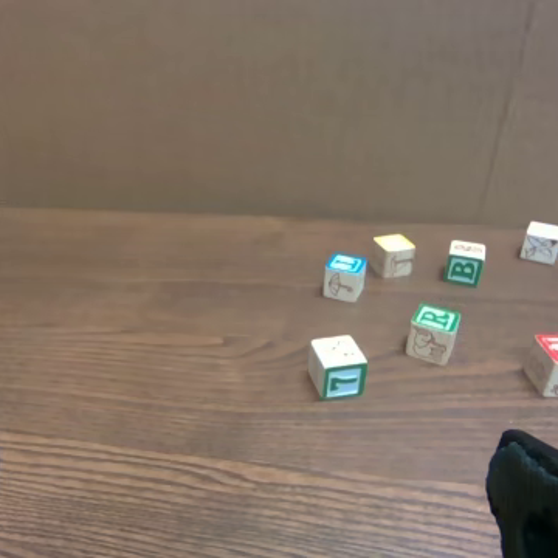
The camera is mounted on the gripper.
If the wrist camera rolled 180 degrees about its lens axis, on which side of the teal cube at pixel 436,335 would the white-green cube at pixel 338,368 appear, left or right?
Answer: right
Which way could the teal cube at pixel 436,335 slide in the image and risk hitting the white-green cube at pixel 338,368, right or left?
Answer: left
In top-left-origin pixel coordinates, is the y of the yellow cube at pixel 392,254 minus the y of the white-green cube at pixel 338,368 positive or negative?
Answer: negative
